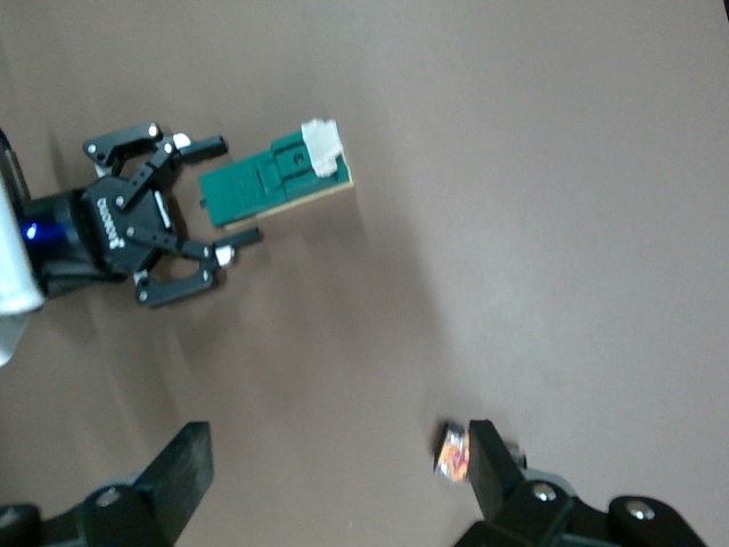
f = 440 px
Compared with the fingertips, the green end block sits off to the side by 6.4 cm to the left.
The approach depth from the fingertips to the green end block is about 20.2 cm.
